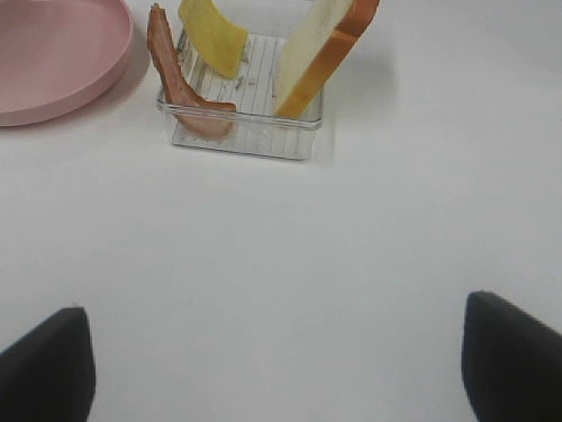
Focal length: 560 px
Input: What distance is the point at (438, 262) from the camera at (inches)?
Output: 16.6
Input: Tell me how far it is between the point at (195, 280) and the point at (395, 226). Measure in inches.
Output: 6.3
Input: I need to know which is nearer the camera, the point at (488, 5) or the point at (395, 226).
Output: point at (395, 226)
